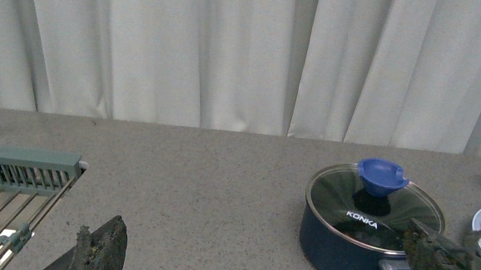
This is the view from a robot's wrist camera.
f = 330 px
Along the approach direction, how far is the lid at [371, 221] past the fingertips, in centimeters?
The lid at [371, 221]: 22.3 centimeters.
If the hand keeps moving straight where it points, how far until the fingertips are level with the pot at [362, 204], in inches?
9.8 inches more.
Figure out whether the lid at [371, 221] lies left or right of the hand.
That's right.
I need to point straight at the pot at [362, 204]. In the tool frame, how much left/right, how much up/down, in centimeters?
The gripper should go 15.0 centimeters right and 17.4 centimeters down.
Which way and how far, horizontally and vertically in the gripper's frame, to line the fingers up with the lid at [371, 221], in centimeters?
Move 15.2 centimeters right and 17.9 centimeters down.
